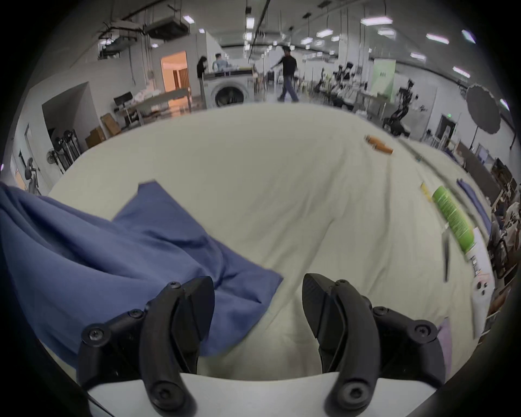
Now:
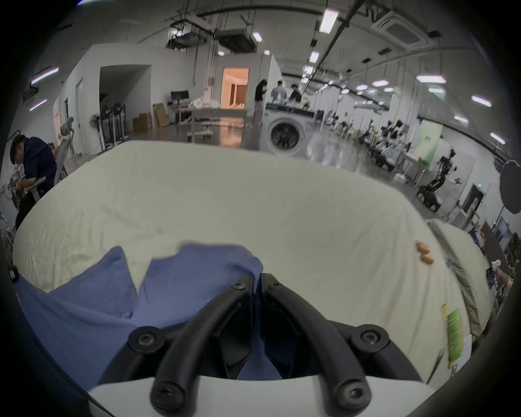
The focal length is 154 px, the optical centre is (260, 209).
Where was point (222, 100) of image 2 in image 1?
[166, 89]
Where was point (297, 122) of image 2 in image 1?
[237, 82]
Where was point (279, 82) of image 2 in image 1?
[218, 55]
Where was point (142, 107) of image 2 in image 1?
[91, 124]
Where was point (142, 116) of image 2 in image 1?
[93, 132]
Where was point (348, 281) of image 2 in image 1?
[269, 164]
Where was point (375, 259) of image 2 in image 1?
[306, 147]
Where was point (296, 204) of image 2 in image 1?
[221, 130]
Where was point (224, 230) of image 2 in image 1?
[154, 163]
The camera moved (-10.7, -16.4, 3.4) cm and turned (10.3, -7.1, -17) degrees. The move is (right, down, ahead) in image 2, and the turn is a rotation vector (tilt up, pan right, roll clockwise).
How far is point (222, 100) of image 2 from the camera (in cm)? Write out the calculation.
Same point in image 1: (166, 89)
Lens distortion: too large to triangulate
Depth ~ 578.7 cm
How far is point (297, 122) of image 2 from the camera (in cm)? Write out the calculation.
Same point in image 1: (237, 82)
Lens distortion: too large to triangulate
Depth ~ 157.4 cm
